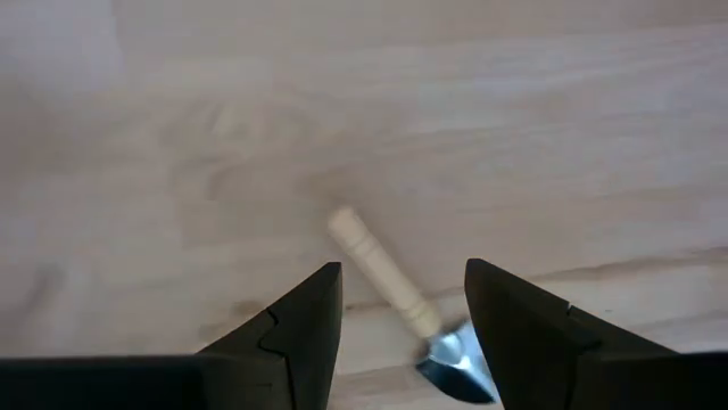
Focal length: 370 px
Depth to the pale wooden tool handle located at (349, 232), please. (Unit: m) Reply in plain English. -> The estimated depth of the pale wooden tool handle located at (349, 232) from the camera is 0.216 m.
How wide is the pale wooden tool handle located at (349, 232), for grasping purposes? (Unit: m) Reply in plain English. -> Measured across, the pale wooden tool handle located at (349, 232) comes to 0.018 m.
